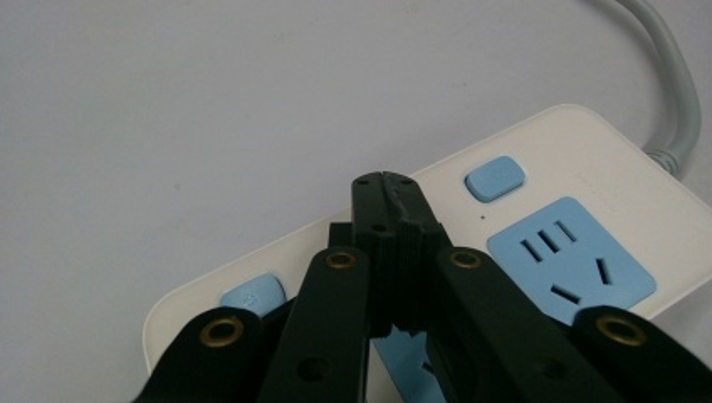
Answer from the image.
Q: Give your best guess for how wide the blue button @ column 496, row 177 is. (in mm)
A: 12
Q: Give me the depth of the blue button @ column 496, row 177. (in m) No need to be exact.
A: 0.12
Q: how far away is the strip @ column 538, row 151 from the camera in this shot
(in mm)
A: 123
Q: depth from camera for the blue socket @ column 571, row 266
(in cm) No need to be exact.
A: 10
